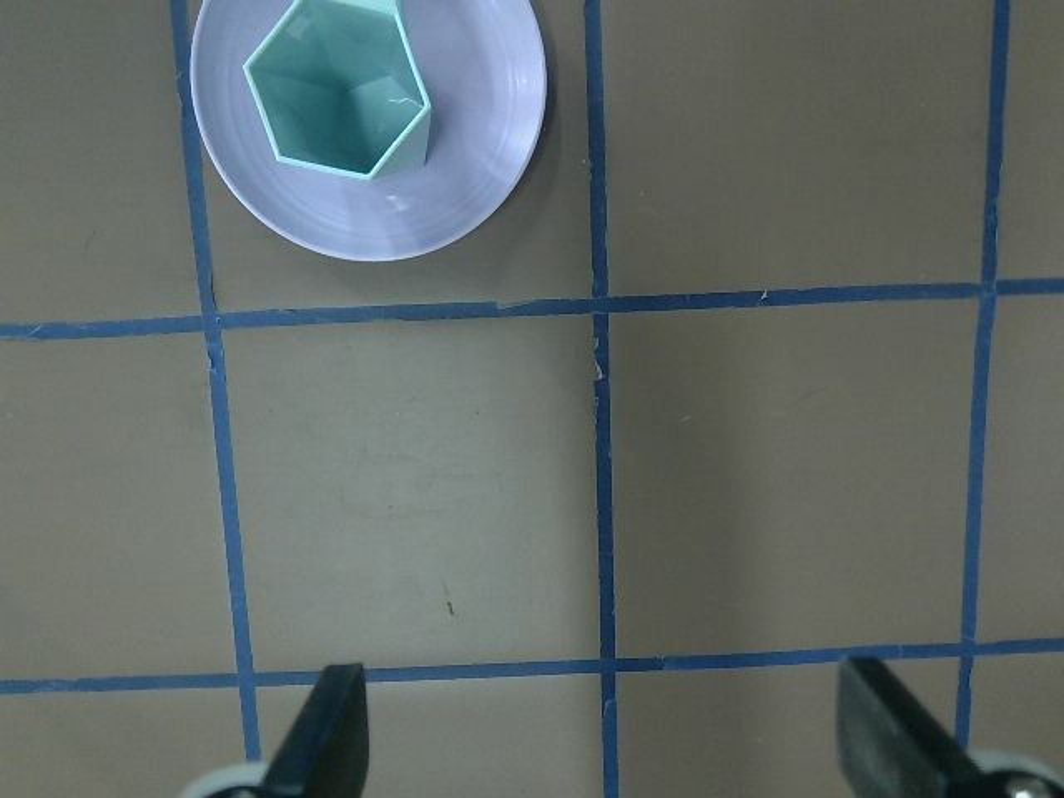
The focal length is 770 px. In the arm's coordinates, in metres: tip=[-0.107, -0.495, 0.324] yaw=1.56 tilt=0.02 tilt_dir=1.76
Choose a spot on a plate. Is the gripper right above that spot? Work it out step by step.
Plate: at (477, 49)
Going straight down, the gripper lands at: (551, 434)
Offset right in the image ≈ -0.040 m
Offset up in the image ≈ 0.234 m
Image right, in the arm's axes = (cos(yaw), sin(yaw)) = (cos(1.56), sin(1.56)) = (0.011, 1.000)
Image up, in the arm's axes = (-sin(yaw), cos(yaw)) = (-1.000, 0.011)
Move = offset right × image right + offset up × image up = -0.040 × (0.011, 1.000) + 0.234 × (-1.000, 0.011) = (-0.234, -0.037) m
Target = tip + move = (-0.107, -0.495) + (-0.234, -0.037) = (-0.341, -0.532) m
Length of the move = √((-0.234)² + (-0.037)²) = 0.237 m
Lined up (within 0.02 m)? 0.237 ≥ 0.02, so no
